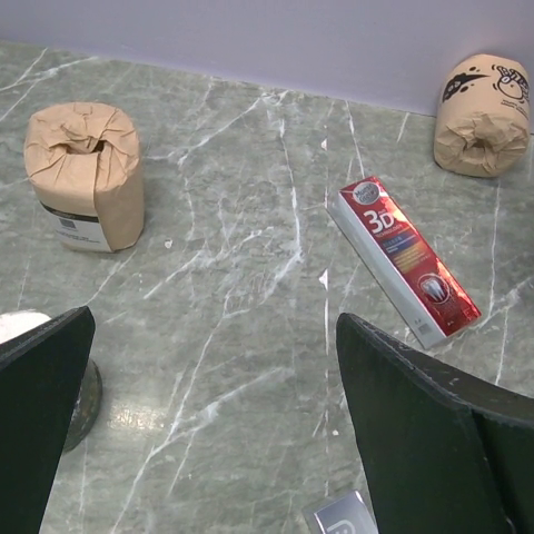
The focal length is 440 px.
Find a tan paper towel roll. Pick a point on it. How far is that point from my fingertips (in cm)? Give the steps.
Where the fingertips would meet: pixel (212, 321), depth ≈ 14.9 cm
Tan paper towel roll: pixel (482, 136), depth ≈ 51.2 cm
Ahead = object depth − fingertip depth = 51.2 − 14.9 = 36.3 cm
Right of the fingertips ≈ 30.6 cm
Down from the fingertips ≈ -17.6 cm
Straight-line distance = √(ahead² + right² + down²) = √(36.3² + 30.6² + (-17.6)²) = 50.6 cm
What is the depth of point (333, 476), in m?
0.40
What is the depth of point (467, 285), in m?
0.51
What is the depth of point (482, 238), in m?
0.54
